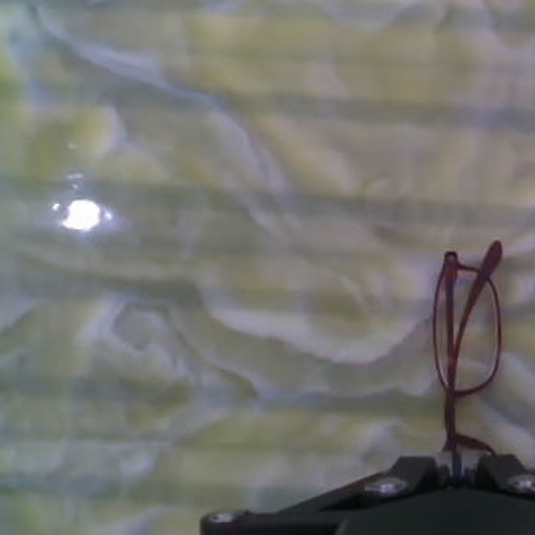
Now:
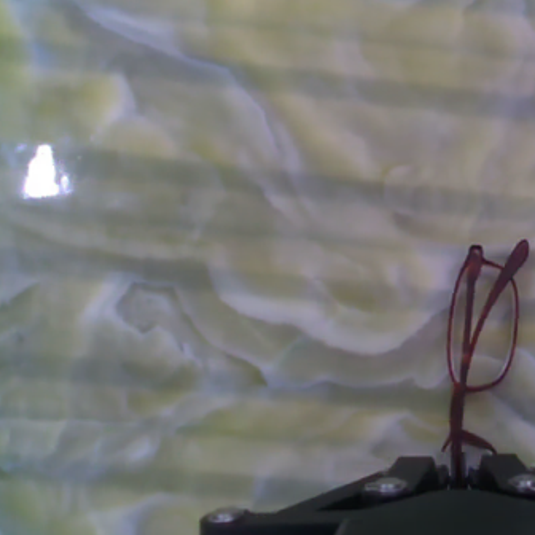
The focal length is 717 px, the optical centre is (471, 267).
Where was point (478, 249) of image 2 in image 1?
[453, 255]
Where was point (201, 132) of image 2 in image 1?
[188, 157]
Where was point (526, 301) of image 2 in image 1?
[507, 306]
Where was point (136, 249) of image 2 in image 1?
[130, 270]
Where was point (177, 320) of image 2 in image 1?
[170, 338]
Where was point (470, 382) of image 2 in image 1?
[458, 387]
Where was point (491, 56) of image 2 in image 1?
[463, 70]
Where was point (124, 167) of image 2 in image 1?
[117, 193]
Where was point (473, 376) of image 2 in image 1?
[460, 381]
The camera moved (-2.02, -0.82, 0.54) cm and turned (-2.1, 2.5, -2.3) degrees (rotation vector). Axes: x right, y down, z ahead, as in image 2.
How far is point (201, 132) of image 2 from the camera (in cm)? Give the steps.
Same point in image 1: (188, 157)
Lens distortion: small
Corrected for the turn = (188, 157) rotated by (2.1, -2.5, 2.3) degrees = (154, 115)
Shift in x = 154 - 201 = -47 px
Pixels from centre = 154 - 471 = -317 px
Depth = (focal length * move right - pixels from centre * move ahead) / shift = (717 * (-2.02) - (-317) * 0.54) / (-47) = (-1448.34 - (-171.18)) / (-47) = -1277.16 / (-47) = 27.2 cm
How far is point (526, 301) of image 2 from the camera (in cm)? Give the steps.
Same point in image 1: (507, 306)
Lens distortion: small
Corrected for the turn = (507, 306) rotated by (2.1, -2.5, 2.3) degrees = (475, 280)
Shift in x = 475 - 526 = -51 px
Pixels from centre = 475 - 471 = 4 px
Depth = (focal length * move right - pixels from centre * move ahead) / shift = (717 * (-2.02) - 4 * 0.54) / (-51) = (-1448.34 - 2.16) / (-51) = -1450.5 / (-51) = 28.4 cm
